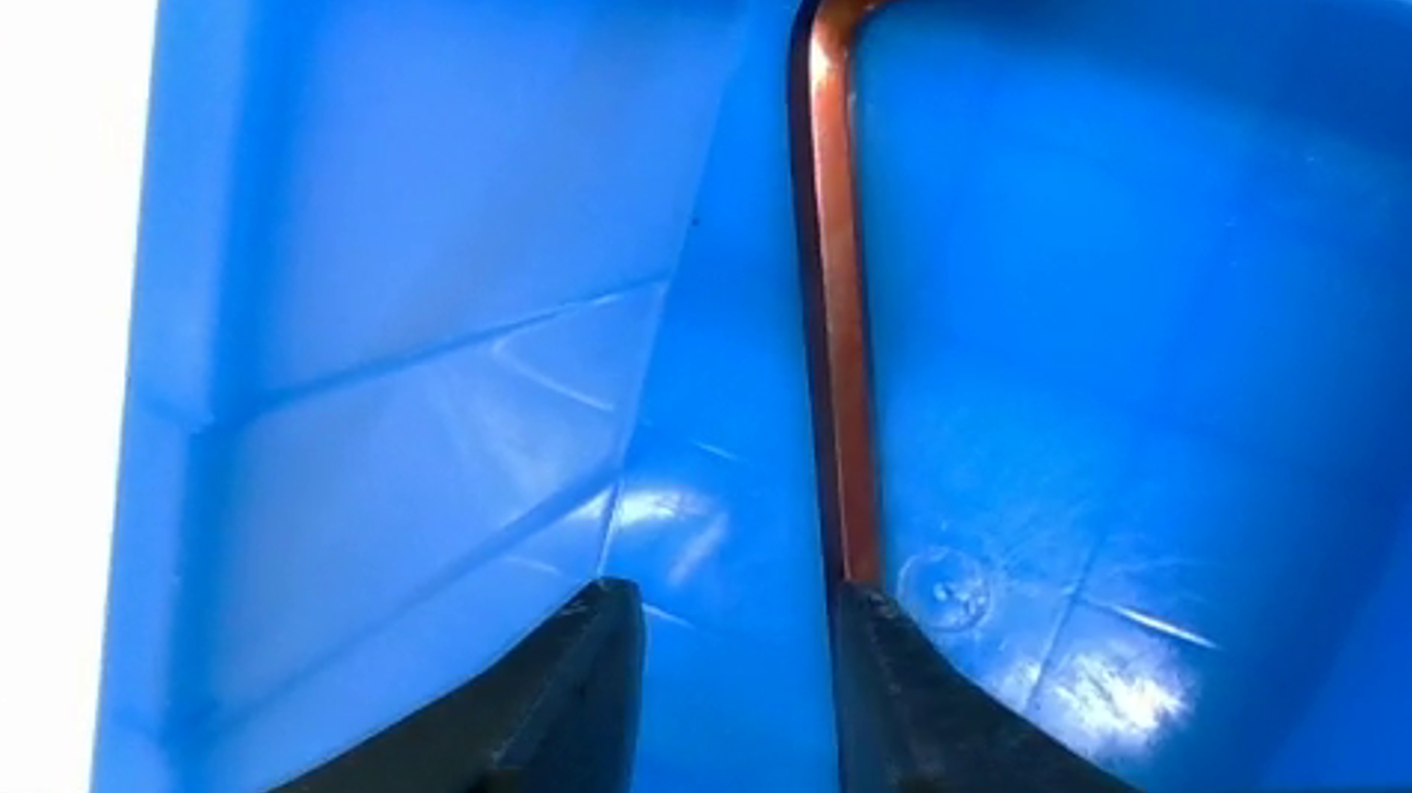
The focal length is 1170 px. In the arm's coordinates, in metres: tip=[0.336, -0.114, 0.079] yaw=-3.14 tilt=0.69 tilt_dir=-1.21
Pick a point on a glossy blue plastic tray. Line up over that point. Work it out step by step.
Glossy blue plastic tray: pixel (1291, 230)
Spot straight below the gripper: (828, 495)
Offset right in the image ≈ 0.070 m
Offset up in the image ≈ 0.045 m
Image right, in the arm's axes = (cos(yaw), sin(yaw)) = (cos(-3.14), sin(-3.14)) = (-1.000, -0.002)
Image up, in the arm's axes = (-sin(yaw), cos(yaw)) = (0.002, -1.000)
Move = offset right × image right + offset up × image up = 0.070 × (-1.000, -0.002) + 0.045 × (0.002, -1.000) = (-0.070, -0.045) m
Goal = tip + move = (0.336, -0.114) + (-0.070, -0.045) = (0.266, -0.159) m
Distance to move = √((-0.070)² + (-0.045)²) = 0.083 m
Already lined up (within 0.02 m)? 0.083 ≥ 0.02, so no
